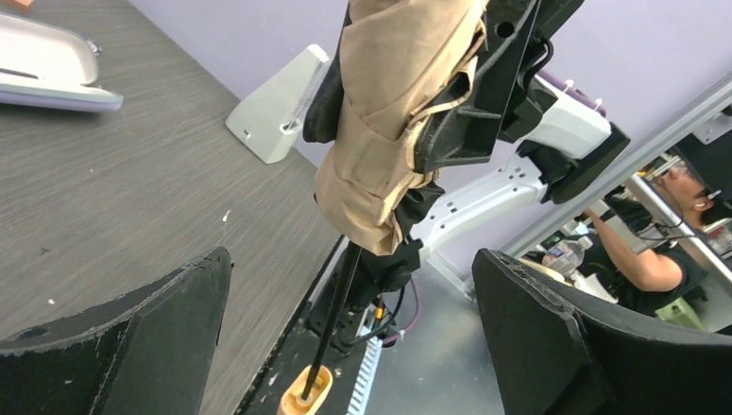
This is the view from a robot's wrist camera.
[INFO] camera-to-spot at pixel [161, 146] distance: 56.6 cm
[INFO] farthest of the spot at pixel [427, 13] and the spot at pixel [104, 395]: The spot at pixel [427, 13]
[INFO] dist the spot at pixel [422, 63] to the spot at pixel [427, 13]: 1.7 cm
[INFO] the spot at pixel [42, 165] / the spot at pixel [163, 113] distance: 21.2 cm
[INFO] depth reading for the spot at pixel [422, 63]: 14.5 cm
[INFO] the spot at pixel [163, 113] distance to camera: 61.6 cm
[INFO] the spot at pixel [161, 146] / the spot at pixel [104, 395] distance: 56.0 cm
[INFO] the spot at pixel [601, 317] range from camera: 8.1 cm
